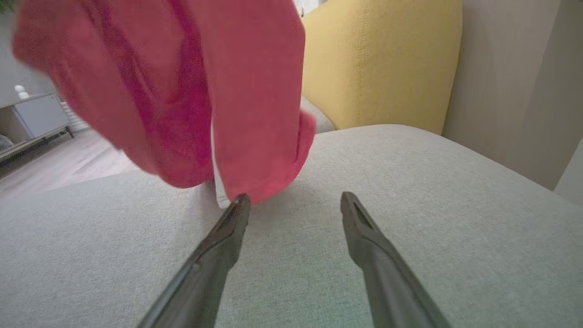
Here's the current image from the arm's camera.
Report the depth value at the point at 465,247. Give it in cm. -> Approximately 21.3cm.
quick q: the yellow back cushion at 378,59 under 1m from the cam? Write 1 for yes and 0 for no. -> 1
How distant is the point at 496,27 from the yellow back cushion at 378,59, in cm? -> Approximately 27.4cm.
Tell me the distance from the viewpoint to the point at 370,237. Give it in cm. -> Maybe 8.1cm.
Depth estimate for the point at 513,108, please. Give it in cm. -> Roughly 49.7cm.
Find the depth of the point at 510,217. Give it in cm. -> 23.6cm from the camera.
